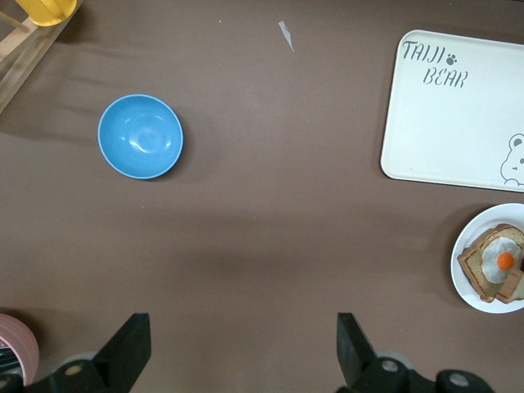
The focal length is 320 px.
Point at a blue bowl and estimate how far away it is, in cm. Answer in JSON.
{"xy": [141, 137], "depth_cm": 54.9}
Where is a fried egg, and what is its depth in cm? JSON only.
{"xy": [501, 254], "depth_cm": 60.1}
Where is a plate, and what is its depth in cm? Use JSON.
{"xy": [510, 213], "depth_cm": 60.5}
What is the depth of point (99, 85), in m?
0.543
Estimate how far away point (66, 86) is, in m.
0.539
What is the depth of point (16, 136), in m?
0.545
